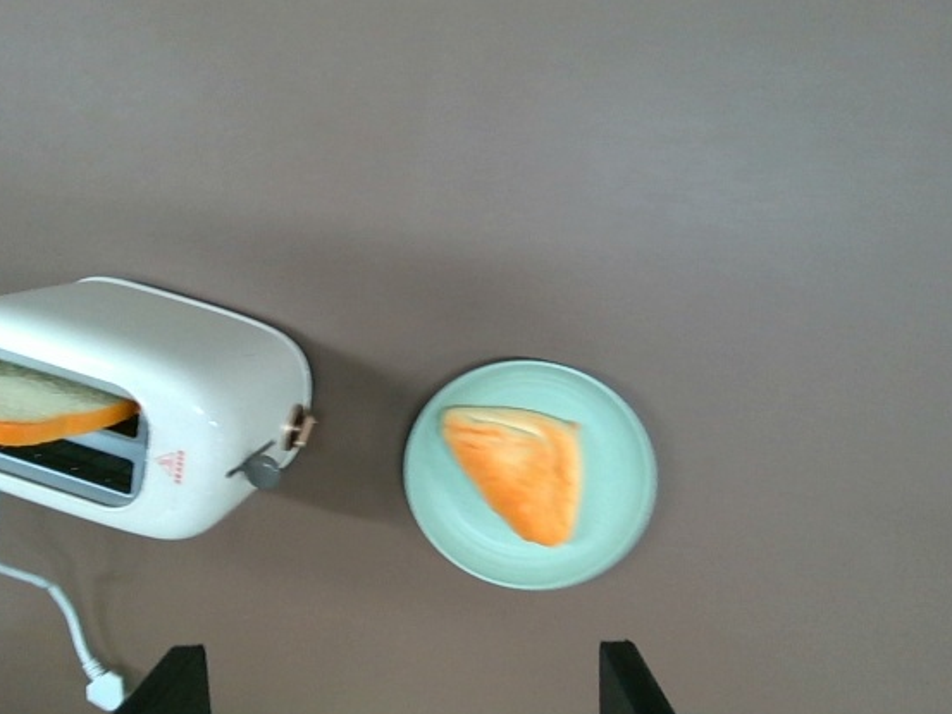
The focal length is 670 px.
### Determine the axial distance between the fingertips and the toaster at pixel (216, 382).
About 281 mm

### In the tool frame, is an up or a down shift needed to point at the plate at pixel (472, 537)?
Down

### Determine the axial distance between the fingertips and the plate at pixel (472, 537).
About 409 mm

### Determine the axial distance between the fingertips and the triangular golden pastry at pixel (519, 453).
About 355 mm

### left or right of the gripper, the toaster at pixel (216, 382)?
Left

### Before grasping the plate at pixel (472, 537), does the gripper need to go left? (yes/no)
No

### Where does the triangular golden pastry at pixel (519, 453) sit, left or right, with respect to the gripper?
Right

